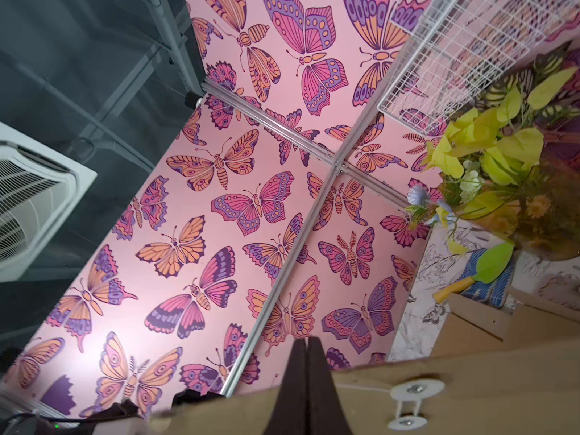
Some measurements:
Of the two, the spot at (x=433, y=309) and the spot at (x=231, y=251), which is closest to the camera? That would be the spot at (x=433, y=309).
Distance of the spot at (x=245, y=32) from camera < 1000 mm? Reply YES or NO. YES
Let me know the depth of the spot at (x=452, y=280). It's about 615 mm away.
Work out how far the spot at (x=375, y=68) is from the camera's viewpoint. 509 mm, roughly.
